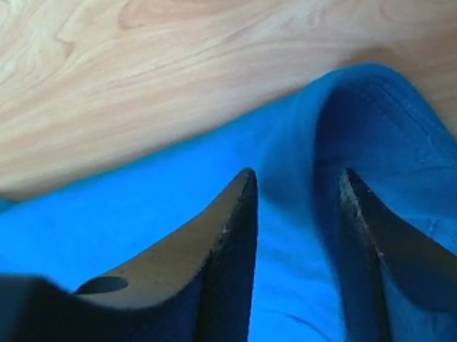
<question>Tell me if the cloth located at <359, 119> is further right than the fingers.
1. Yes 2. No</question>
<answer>1</answer>
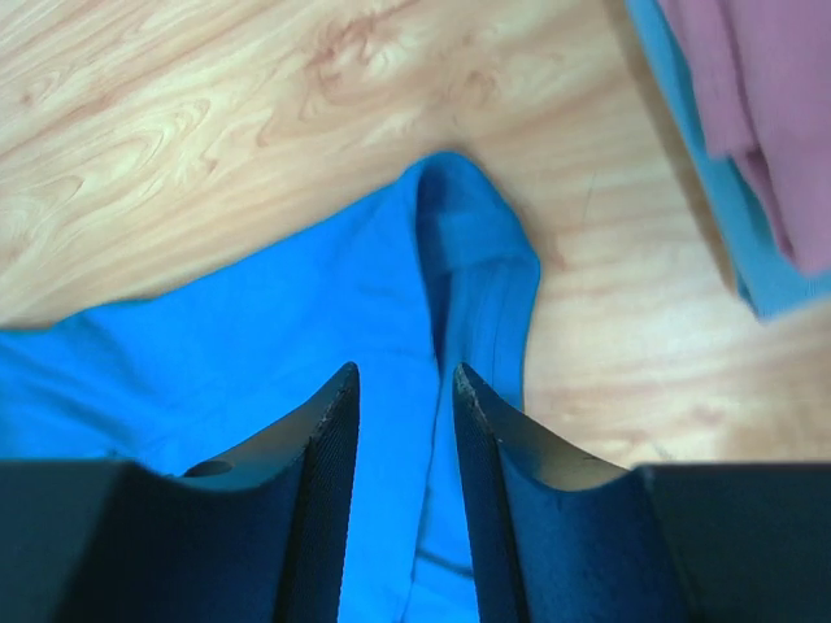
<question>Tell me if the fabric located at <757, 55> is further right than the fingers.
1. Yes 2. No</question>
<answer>1</answer>
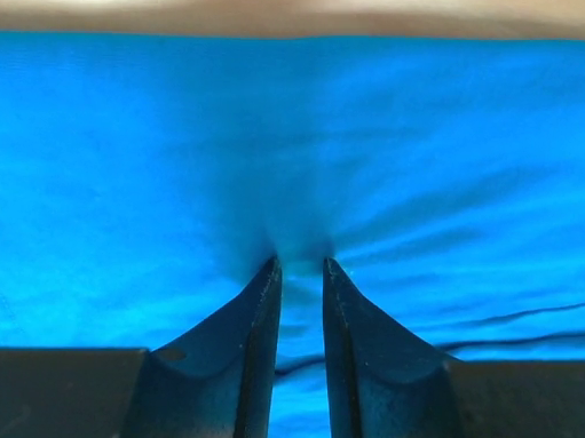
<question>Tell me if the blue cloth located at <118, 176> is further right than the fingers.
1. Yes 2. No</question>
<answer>2</answer>
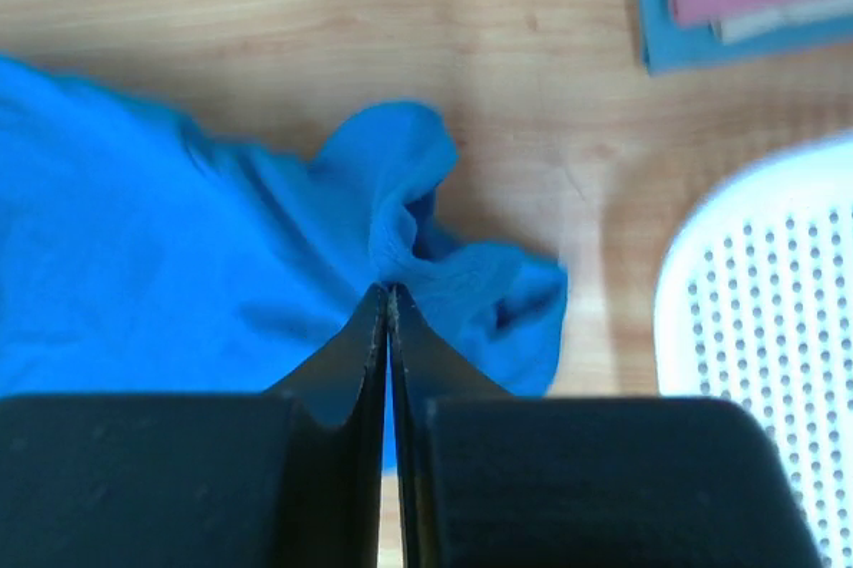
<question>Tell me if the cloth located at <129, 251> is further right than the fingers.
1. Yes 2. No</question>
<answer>2</answer>
